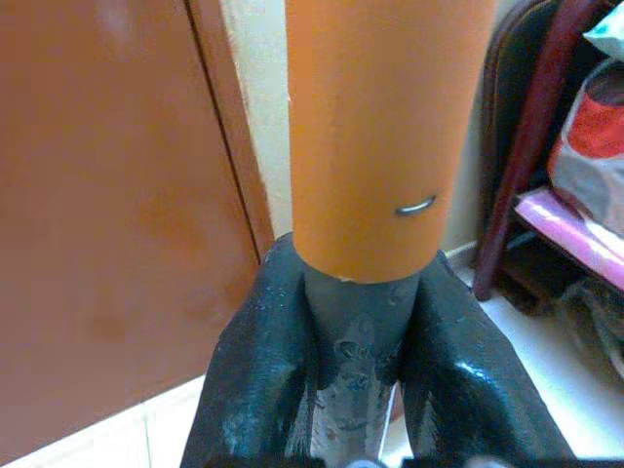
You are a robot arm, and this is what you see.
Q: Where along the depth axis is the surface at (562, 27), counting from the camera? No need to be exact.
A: 558 millimeters
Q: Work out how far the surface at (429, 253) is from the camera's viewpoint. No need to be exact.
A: 61 millimeters
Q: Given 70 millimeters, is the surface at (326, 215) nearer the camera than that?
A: yes
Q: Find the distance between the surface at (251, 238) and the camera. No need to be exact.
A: 712 millimeters
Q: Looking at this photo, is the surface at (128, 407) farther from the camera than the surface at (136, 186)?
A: yes
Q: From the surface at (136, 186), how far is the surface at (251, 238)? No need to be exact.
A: 218 millimeters
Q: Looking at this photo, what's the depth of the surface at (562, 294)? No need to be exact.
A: 784 millimeters
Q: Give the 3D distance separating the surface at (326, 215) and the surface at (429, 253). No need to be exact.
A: 17 millimeters
